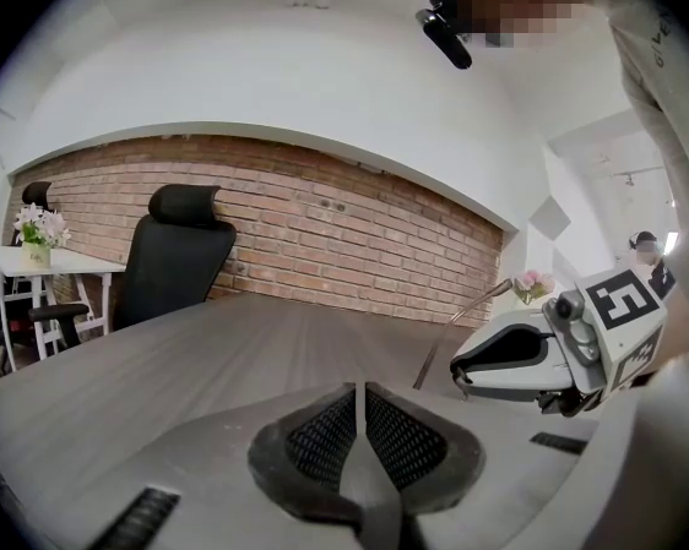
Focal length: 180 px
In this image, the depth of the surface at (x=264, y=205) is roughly 0.771 m.
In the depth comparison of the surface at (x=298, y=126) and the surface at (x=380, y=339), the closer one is the surface at (x=380, y=339).
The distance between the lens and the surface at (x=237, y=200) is 0.750 m.
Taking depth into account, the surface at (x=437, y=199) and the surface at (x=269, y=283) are 0.960 m apart.
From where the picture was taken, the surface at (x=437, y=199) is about 0.917 m away.
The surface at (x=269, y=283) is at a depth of 0.774 m.
